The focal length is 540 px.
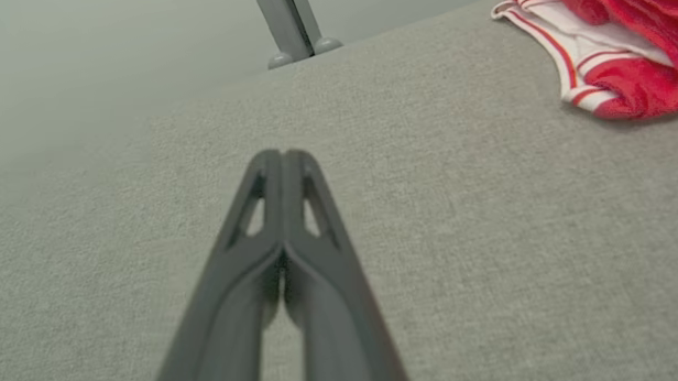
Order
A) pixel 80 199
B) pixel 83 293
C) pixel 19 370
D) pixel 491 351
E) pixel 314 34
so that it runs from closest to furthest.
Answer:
1. pixel 491 351
2. pixel 19 370
3. pixel 83 293
4. pixel 80 199
5. pixel 314 34

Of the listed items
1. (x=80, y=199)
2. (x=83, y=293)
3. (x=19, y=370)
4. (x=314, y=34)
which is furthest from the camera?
(x=314, y=34)

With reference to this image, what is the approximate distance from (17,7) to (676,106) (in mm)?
765

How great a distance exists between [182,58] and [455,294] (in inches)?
24.58

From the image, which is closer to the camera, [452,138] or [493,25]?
[452,138]

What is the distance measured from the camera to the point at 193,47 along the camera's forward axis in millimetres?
728

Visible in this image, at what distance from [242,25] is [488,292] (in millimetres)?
585

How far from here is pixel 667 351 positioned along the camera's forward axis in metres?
0.190

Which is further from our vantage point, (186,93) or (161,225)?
(186,93)

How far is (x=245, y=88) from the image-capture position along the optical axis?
0.434 m

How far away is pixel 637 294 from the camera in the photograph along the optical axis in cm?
20.5

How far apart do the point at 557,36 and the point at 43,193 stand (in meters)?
0.381

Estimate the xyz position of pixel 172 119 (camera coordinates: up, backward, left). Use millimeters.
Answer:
(60, -436, 139)

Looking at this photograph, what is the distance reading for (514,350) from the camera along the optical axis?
203 mm

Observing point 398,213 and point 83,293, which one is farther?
point 83,293

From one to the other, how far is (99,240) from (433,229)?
20.4 centimetres

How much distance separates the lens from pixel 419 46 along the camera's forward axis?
387mm

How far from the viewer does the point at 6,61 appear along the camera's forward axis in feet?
2.423

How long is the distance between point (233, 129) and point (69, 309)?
15.8 cm

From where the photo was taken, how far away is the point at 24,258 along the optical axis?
340mm

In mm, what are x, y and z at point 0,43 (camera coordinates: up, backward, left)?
(212, -719, 489)

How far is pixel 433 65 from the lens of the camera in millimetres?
357

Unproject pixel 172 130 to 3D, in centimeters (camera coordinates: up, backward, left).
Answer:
(4.8, -41.5, 13.2)
